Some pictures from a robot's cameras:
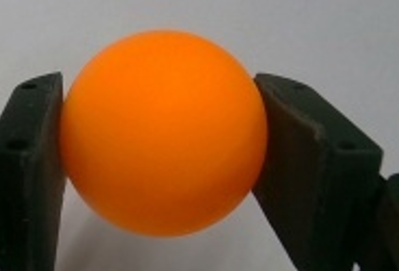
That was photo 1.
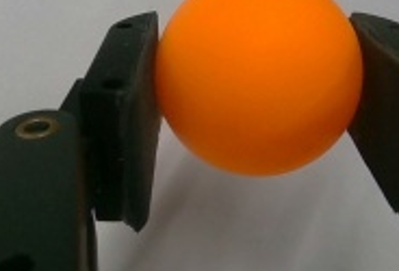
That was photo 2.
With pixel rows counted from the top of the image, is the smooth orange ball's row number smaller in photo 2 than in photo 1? yes
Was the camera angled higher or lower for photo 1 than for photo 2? higher
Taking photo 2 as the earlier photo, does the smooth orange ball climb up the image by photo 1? no
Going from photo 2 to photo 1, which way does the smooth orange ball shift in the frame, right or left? left
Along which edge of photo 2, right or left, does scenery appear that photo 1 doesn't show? left
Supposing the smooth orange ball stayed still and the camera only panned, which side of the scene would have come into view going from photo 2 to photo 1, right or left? right
